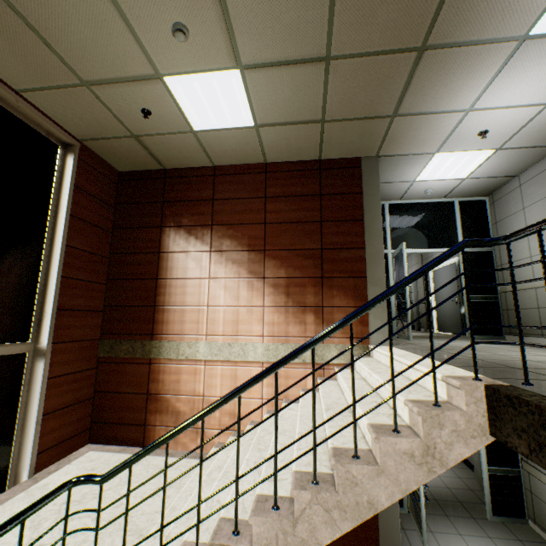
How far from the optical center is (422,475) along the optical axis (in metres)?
1.70

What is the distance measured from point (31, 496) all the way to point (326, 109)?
6214 millimetres

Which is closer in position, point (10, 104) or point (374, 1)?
point (374, 1)

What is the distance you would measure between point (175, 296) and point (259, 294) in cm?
155

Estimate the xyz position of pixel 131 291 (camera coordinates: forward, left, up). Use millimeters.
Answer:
(5062, 2618, -340)

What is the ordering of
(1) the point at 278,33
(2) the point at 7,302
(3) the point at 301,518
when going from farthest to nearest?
(2) the point at 7,302, (1) the point at 278,33, (3) the point at 301,518

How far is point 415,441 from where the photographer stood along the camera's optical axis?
5.70 feet

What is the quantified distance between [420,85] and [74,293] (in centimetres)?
581

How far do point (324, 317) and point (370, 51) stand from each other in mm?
3543

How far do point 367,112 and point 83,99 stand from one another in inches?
154

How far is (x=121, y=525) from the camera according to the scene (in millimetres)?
2861

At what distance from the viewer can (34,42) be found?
9.59 feet

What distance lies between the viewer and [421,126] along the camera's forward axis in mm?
4137

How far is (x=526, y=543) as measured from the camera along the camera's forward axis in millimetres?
4875

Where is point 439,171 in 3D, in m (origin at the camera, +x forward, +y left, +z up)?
(5.36, -3.27, 2.00)

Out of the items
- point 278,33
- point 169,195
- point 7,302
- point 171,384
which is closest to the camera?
point 278,33

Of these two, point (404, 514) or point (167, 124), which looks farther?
point (404, 514)

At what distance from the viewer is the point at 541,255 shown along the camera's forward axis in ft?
5.24

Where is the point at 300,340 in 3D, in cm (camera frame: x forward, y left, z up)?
(454, -46, -113)

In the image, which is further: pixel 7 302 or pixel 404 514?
pixel 404 514

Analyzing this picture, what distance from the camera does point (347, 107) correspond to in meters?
3.79

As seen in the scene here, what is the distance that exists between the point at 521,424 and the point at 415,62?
11.9ft

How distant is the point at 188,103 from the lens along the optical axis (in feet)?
12.3
